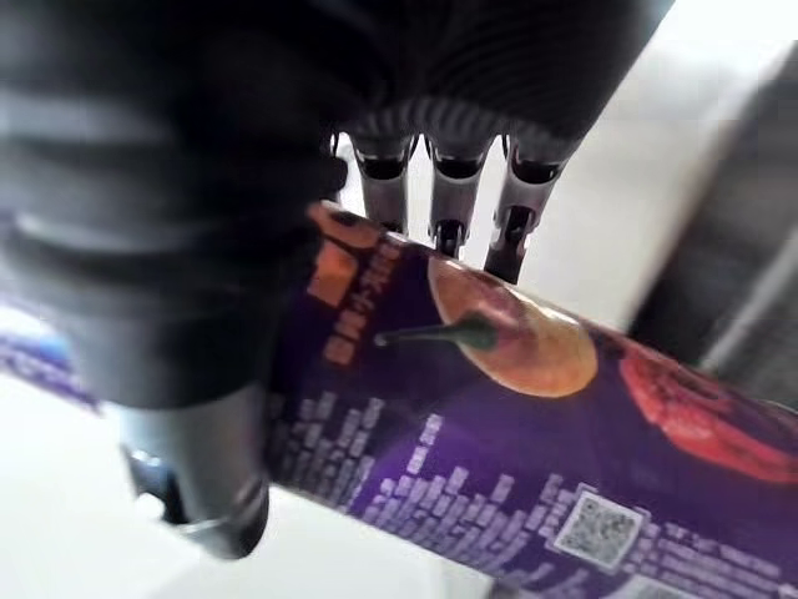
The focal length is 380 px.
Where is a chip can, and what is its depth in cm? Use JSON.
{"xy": [524, 424], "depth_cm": 8.4}
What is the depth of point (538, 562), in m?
0.087
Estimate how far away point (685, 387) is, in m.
0.096
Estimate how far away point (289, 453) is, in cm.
8.4
